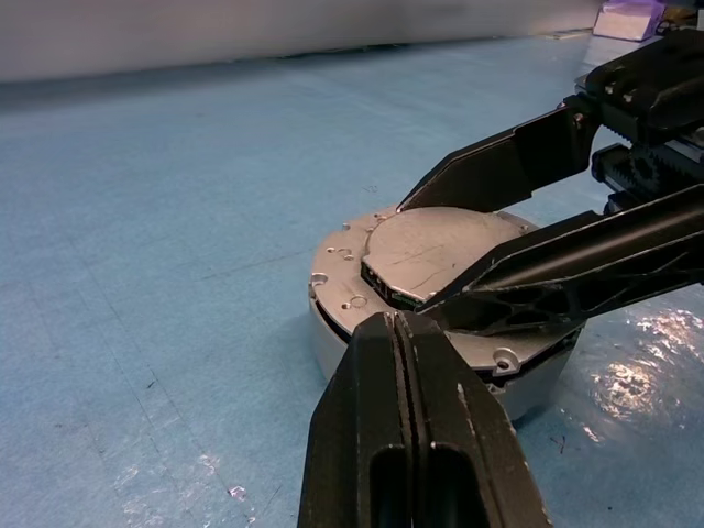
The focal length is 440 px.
Operator: How far off is the spot at pixel (487, 234) from the spot at pixel (556, 242)?
a) 2.8 inches
b) 1.5 inches
Robot: b
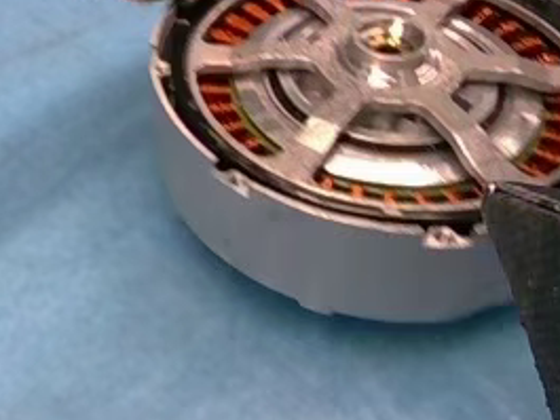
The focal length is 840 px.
Operator: How far off is the spot at pixel (121, 410) from the spot at pixel (32, 243)?
a) 0.9 inches
b) 1.6 inches
Robot: b
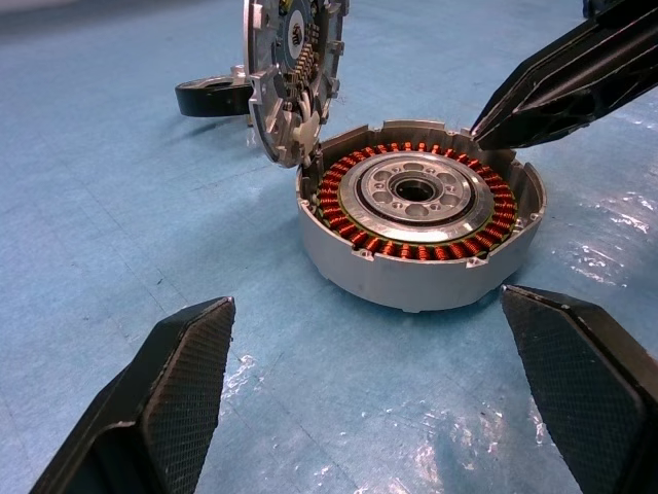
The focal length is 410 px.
Operator: How far off is the spot at pixel (117, 394) from the spot at pixel (311, 219)?
a) 3.3 inches
b) 1.8 inches
c) 1.0 inches
d) 0.5 inches
Robot: a
